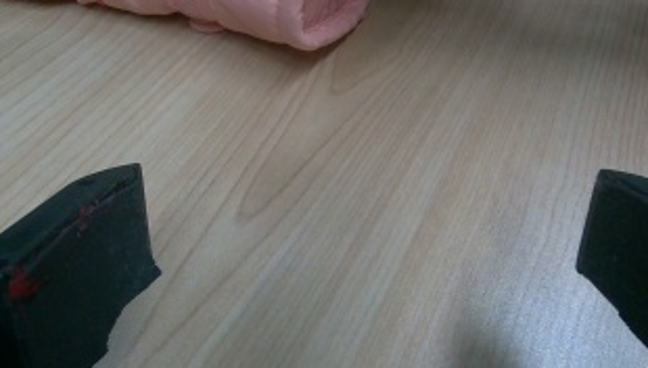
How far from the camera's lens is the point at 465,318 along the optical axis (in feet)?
0.385

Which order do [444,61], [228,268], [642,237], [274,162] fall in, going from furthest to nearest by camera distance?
[444,61], [274,162], [228,268], [642,237]

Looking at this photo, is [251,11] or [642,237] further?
[251,11]

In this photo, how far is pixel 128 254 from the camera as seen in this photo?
84 mm

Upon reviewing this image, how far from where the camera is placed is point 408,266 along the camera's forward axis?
12.6 centimetres

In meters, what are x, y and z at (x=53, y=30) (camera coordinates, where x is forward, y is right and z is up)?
(0.189, -0.115, 0.065)

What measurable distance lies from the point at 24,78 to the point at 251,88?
89 mm

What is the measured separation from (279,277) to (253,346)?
1.9cm

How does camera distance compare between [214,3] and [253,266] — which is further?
[214,3]

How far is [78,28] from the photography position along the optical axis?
0.189 m

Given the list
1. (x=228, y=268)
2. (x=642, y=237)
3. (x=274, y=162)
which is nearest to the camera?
(x=642, y=237)

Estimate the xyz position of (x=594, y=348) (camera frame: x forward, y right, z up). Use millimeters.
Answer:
(113, 67, -40)

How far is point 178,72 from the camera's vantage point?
17.2 centimetres

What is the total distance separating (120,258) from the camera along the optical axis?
0.081 metres

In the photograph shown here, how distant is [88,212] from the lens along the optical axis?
0.072 meters

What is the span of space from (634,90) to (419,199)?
95 millimetres

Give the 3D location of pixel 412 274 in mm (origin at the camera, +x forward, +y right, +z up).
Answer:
(124, 24, -25)

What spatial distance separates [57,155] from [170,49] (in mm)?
61

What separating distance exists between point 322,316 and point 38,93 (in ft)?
0.445

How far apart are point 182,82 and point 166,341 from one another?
95 millimetres

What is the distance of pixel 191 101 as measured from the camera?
0.163m

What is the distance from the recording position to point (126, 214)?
83 millimetres
